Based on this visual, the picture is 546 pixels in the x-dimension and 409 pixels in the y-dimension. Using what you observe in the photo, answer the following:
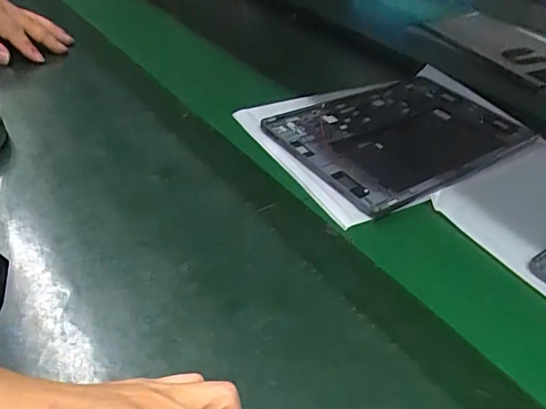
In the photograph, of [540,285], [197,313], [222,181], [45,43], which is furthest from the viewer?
[45,43]

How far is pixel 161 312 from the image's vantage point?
0.992 feet

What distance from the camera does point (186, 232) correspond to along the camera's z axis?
1.199ft

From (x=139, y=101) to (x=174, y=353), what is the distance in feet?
1.083

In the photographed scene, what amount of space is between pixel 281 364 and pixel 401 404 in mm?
71

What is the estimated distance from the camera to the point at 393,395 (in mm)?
268

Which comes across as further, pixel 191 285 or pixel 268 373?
pixel 191 285

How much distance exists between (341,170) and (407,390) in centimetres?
21.5

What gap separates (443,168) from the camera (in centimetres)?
44.3

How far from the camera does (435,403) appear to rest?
0.264m

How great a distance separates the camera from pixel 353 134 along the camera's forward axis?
490mm

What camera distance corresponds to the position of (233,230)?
1.205ft

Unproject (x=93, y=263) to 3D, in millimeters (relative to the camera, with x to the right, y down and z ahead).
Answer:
(-127, 42, 337)

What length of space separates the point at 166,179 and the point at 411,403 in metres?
0.258

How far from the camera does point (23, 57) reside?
0.565 metres

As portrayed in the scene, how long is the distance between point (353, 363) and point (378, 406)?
2.9cm

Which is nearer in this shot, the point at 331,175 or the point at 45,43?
the point at 331,175

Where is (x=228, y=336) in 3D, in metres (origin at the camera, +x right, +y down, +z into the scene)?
(-0.027, 0.081, 0.293)

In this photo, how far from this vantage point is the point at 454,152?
18.46 inches

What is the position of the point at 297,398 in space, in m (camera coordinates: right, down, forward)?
(0.014, 0.109, 0.266)

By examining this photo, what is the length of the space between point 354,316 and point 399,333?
0.029m

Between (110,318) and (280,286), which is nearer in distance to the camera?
(110,318)

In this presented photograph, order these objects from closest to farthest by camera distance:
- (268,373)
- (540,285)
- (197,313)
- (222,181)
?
(268,373) < (197,313) < (540,285) < (222,181)
